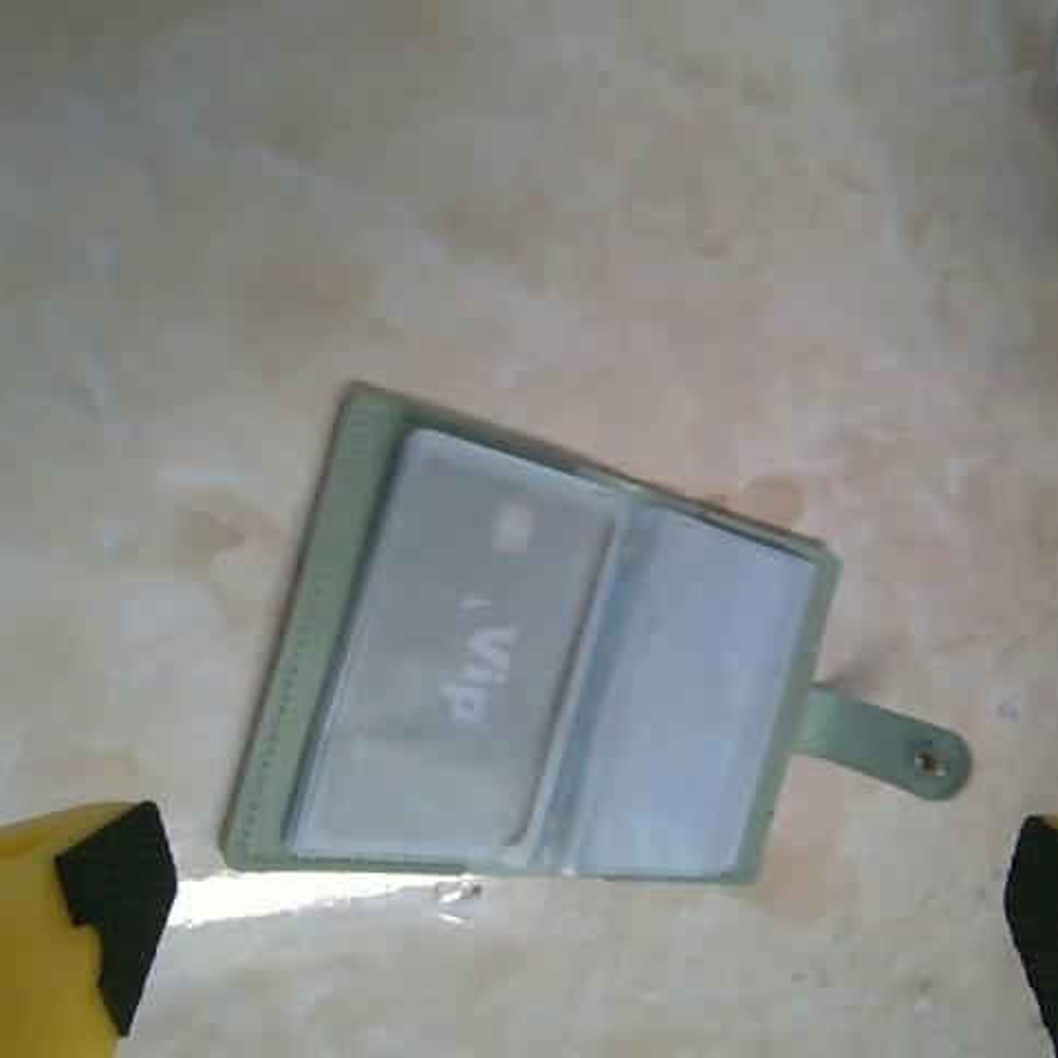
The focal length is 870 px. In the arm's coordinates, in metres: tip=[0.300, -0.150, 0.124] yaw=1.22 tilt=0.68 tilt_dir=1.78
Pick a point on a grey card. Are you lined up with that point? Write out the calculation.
Grey card: at (470, 664)
Where the gripper would land, going straight down: (295, 647)
Gap right in the picture ≈ 0.038 m
Gap up in the picture ≈ -0.007 m
Picture right, in the arm's axes = (cos(yaw), sin(yaw)) = (cos(1.22), sin(1.22)) = (0.344, 0.939)
Picture up, in the arm's axes = (-sin(yaw), cos(yaw)) = (-0.939, 0.344)
Move = gap right × picture right + gap up × picture up = 0.038 × (0.344, 0.939) + (-0.007) × (-0.939, 0.344) = (0.020, 0.033) m
New position = tip + move = (0.300, -0.150) + (0.020, 0.033) = (0.320, -0.117) m
Distance to move = √(0.020² + 0.033²) = 0.039 m
Lined up (within 0.02 m)? 0.039 ≥ 0.02, so no
